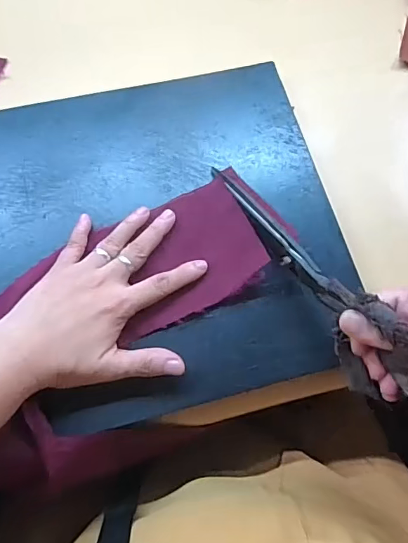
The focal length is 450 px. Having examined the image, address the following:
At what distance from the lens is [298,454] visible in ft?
1.40

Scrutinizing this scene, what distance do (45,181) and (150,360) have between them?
18.5cm

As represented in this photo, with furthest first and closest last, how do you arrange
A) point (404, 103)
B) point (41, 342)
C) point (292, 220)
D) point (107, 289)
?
point (404, 103)
point (292, 220)
point (107, 289)
point (41, 342)

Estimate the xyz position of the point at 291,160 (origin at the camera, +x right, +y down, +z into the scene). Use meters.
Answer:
(0.080, -0.103, 0.410)

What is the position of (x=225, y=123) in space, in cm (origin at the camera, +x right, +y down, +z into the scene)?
(2.0, -14.0, 41.6)

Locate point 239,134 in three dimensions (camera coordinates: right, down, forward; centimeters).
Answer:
(3.4, -12.9, 41.5)

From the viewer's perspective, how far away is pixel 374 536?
32.5cm

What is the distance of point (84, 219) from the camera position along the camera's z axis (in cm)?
37.7

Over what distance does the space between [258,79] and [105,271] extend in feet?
0.79

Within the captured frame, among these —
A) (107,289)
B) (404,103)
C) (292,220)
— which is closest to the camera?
(107,289)

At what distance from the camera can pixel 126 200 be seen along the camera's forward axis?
39.3 cm

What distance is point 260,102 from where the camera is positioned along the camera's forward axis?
42.3 cm

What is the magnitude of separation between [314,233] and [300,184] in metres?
0.05

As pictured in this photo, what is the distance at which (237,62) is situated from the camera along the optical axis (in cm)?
42.9

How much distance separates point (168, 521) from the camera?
1.060ft

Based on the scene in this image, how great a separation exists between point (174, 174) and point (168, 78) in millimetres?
102

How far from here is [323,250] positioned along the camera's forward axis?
38.3 cm

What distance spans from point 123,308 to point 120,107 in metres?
0.20

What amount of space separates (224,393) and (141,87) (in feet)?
0.94

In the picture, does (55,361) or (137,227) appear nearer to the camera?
(55,361)

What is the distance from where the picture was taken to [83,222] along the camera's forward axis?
1.233 ft

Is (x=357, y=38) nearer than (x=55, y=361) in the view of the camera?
No

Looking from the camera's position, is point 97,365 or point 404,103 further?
point 404,103
